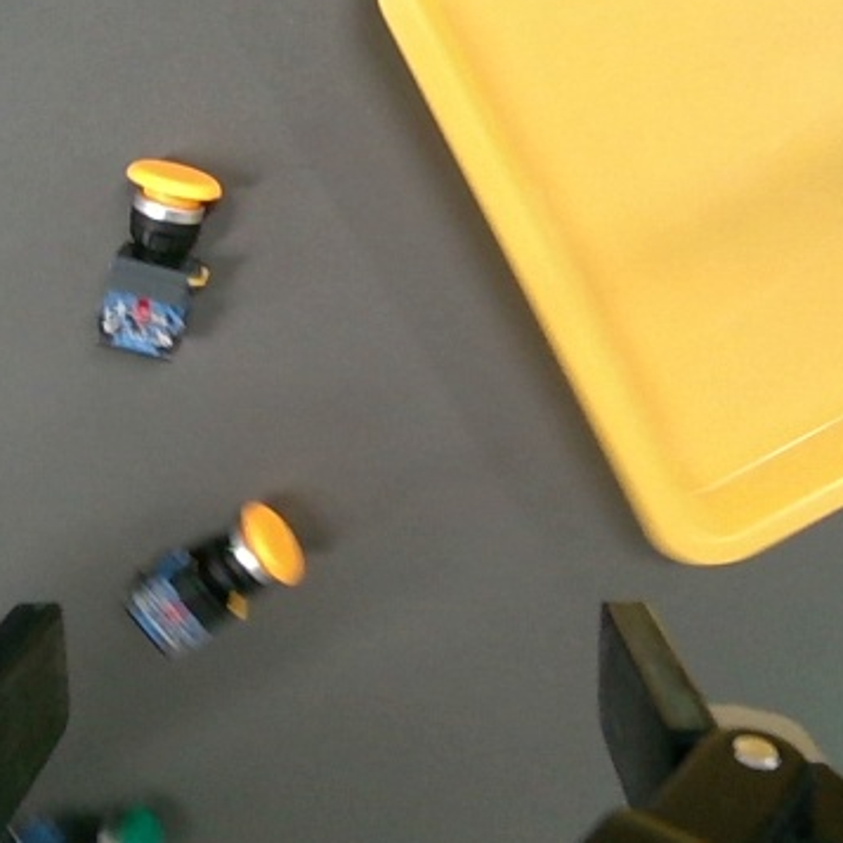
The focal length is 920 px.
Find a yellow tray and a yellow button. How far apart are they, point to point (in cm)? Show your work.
Yellow tray: at (749, 27), depth ≈ 39.3 cm
Yellow button: at (175, 185), depth ≈ 36.4 cm
Difference across the image ≈ 25.2 cm
Depth difference = 39.3 − 36.4 = 2.9 cm
Straight-line distance = √(difference across the image² + depth difference²) = √(25.2² + 2.9²) = 25.4 cm
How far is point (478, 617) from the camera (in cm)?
46.1
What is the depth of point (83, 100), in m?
0.381
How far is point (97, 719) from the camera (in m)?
0.458
